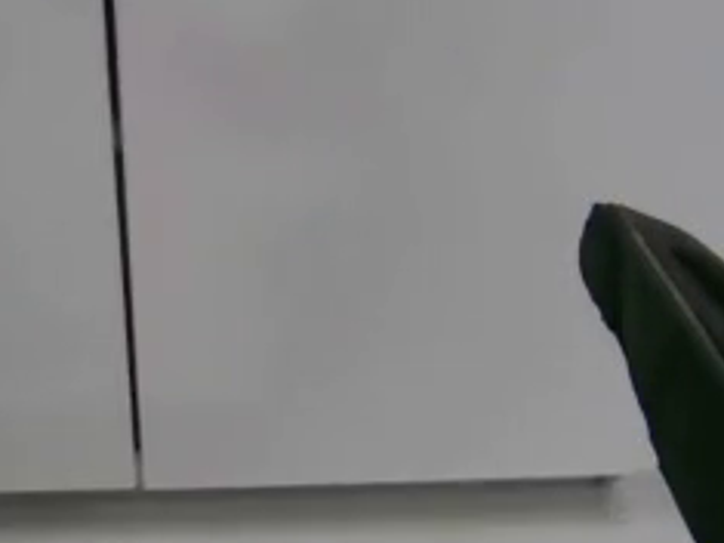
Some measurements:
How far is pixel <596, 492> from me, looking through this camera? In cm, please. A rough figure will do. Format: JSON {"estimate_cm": 78}
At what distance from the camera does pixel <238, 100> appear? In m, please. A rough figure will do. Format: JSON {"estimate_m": 0.40}
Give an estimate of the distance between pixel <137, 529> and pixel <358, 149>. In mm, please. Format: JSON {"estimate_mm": 408}
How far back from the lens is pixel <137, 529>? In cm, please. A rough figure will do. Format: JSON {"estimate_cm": 72}
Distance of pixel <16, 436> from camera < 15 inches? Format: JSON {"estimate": false}
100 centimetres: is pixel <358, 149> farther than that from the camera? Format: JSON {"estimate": false}
